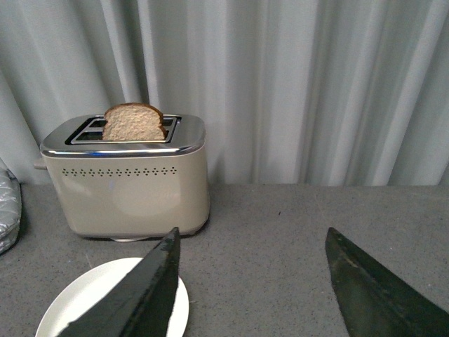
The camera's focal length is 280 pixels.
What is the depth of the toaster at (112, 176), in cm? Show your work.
Actual size ~ 23.9 cm
Edges: (53, 180), (207, 172)
Apparent size = sqrt((207 - 53)**2 + (180 - 172)**2) = 154 px
Distance = focal length * actual size / apparent size = 280 * 23.9 / 154 = 43.5 cm
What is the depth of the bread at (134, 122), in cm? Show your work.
Actual size ~ 9.0 cm
Edges: (105, 121), (162, 123)
Apparent size = sqrt((162 - 105)**2 + (123 - 121)**2) = 57 px
Distance = focal length * actual size / apparent size = 280 * 9.0 / 57 = 44.2 cm
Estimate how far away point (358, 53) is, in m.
0.51
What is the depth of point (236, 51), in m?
0.53
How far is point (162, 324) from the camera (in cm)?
8.0
